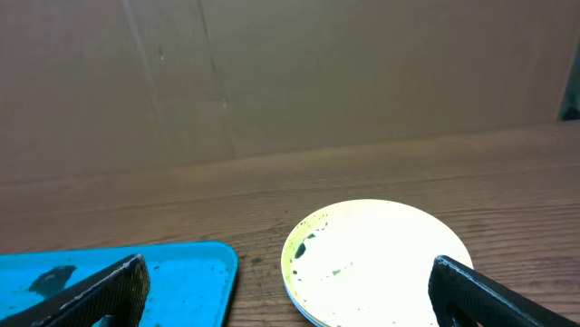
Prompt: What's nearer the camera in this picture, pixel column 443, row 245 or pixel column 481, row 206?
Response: pixel column 443, row 245

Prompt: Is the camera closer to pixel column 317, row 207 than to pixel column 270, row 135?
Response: Yes.

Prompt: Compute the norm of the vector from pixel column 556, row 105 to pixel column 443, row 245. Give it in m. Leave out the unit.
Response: 0.490

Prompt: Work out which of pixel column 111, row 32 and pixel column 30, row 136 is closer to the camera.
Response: pixel column 111, row 32

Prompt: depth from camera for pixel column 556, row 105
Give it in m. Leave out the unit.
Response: 0.571

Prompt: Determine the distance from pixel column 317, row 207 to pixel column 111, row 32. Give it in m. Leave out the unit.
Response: 0.498

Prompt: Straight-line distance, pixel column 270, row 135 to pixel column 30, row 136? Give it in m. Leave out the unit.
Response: 0.537

